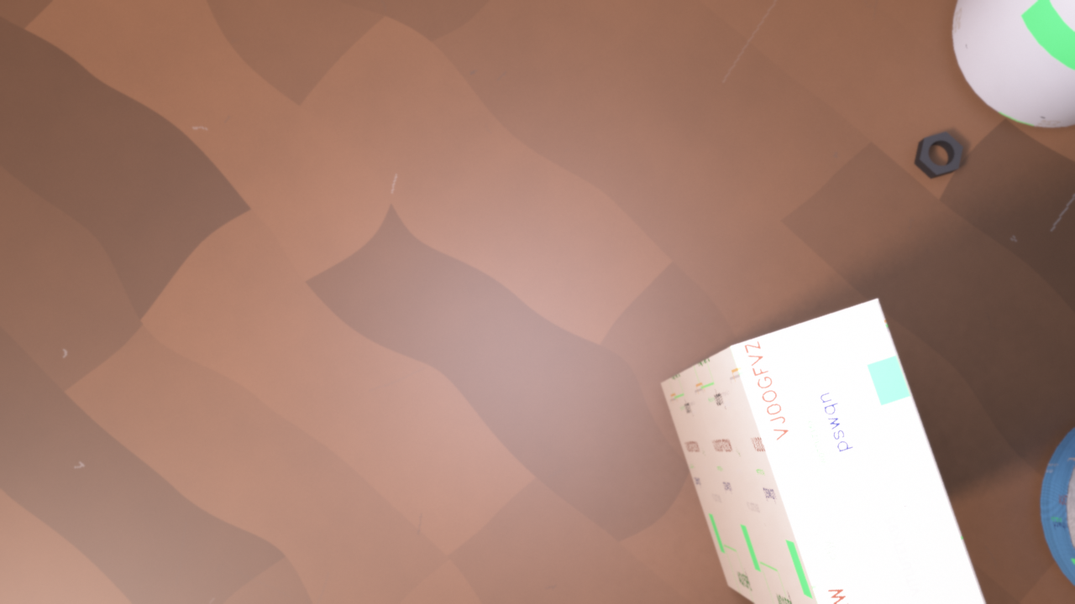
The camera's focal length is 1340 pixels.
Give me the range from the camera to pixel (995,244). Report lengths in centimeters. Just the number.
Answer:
54.5
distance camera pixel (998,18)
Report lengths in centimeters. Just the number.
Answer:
49.8
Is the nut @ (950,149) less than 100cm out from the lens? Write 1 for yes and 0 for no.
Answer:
1
